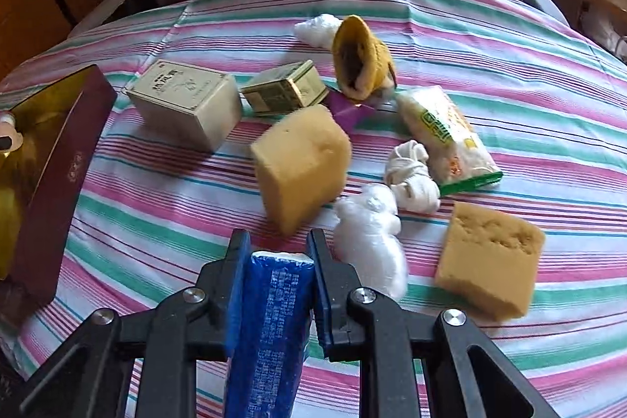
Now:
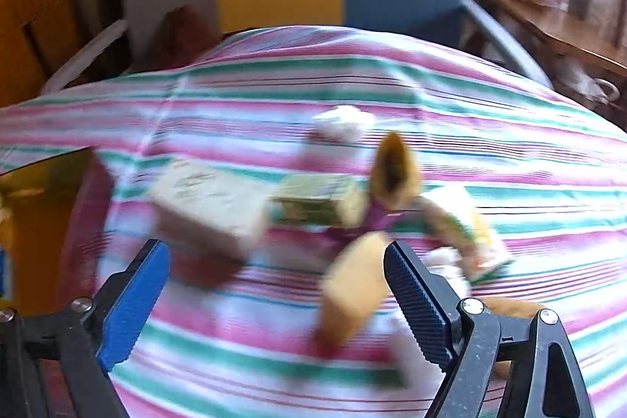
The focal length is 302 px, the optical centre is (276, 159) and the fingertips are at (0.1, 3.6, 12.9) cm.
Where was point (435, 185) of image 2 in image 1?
[416, 88]
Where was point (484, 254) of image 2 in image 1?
[463, 158]
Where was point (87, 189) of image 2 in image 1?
[85, 97]
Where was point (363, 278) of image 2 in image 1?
[290, 142]
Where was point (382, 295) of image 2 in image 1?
[313, 164]
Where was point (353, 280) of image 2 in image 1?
[277, 144]
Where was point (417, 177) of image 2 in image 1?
[384, 67]
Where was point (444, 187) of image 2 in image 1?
[424, 89]
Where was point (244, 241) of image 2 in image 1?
[206, 123]
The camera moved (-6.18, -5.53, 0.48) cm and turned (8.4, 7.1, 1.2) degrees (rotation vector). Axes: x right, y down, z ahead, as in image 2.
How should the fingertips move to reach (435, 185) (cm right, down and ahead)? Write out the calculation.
In image 1: (416, 88)
Lens distortion: too large to triangulate
Estimated depth ≈ 27.7 cm
Right of the camera ≈ 16.3 cm
Down from the camera ≈ 2.7 cm
From the fingertips = (right, down, depth) - fingertips = (16.3, 2.7, 27.7) - (0.1, 3.6, 12.9) = (16.2, -0.9, 14.8) cm
Between the fingers? no
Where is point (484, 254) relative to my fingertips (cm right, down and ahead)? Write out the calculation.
In image 1: (463, 158)
Lens distortion: too large to triangulate
Estimated depth ≈ 19.6 cm
Right of the camera ≈ 17.2 cm
Down from the camera ≈ 7.9 cm
From the fingertips = (right, down, depth) - fingertips = (17.2, 7.9, 19.6) - (0.1, 3.6, 12.9) = (17.1, 4.3, 6.7) cm
Between the fingers? no
